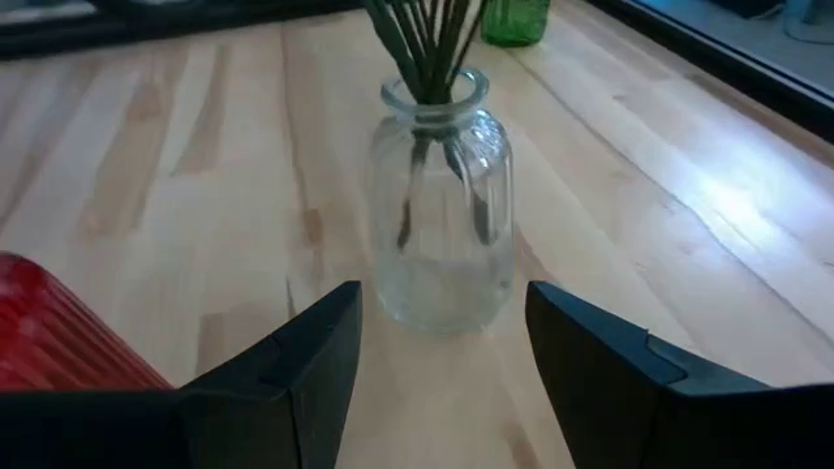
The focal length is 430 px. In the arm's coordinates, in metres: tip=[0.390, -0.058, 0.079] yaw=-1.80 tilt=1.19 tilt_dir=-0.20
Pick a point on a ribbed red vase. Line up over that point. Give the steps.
Ribbed red vase: at (65, 353)
Going straight down, the gripper lands at: (455, 437)
Gap right in the image ≈ -0.084 m
Gap up in the image ≈ -0.021 m, after correcting for the viewing angle (in raw pixels, the point is above the landing spot)
Image right, in the arm's axes = (cos(yaw), sin(yaw)) = (cos(-1.80), sin(-1.80)) = (-0.227, -0.974)
Image up, in the arm's axes = (-sin(yaw), cos(yaw)) = (0.974, -0.227)
Move = gap right × image right + gap up × image up = -0.084 × (-0.227, -0.974) + (-0.021) × (0.974, -0.227) = (-0.001, 0.087) m
Target = tip + move = (0.390, -0.058) + (-0.001, 0.087) = (0.389, 0.029) m
Length of the move = √((-0.001)² + 0.087²) = 0.087 m
Lined up already (within 0.02 m)? 0.087 ≥ 0.02, so no
